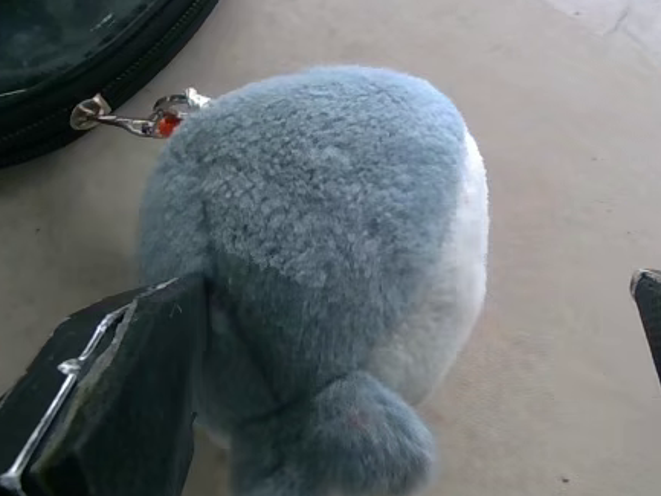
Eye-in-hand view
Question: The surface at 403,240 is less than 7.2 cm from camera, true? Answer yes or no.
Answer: No.

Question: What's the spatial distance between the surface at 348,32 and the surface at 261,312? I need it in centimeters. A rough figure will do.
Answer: Around 11 cm.

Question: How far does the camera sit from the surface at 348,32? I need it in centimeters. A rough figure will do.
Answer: Around 18 cm.

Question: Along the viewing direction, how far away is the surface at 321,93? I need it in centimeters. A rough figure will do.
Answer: Around 10 cm.

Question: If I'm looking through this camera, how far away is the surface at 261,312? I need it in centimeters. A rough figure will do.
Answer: Around 9 cm.

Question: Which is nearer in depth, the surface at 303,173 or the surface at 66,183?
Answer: The surface at 303,173.

